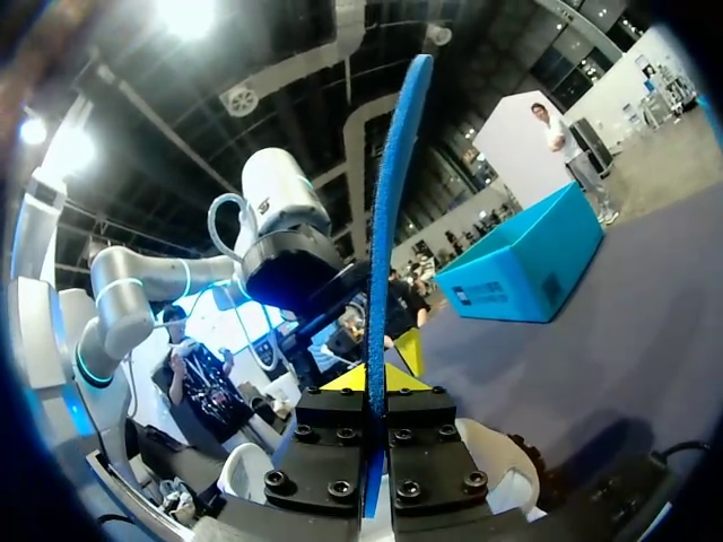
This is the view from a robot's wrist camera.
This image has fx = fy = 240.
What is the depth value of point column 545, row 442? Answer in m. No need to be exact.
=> 0.14 m
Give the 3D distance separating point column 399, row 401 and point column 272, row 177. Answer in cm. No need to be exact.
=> 30 cm
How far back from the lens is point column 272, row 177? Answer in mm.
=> 273 mm
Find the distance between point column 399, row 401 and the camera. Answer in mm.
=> 78 mm
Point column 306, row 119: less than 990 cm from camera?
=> Yep
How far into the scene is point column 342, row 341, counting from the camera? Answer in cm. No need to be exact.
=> 267 cm
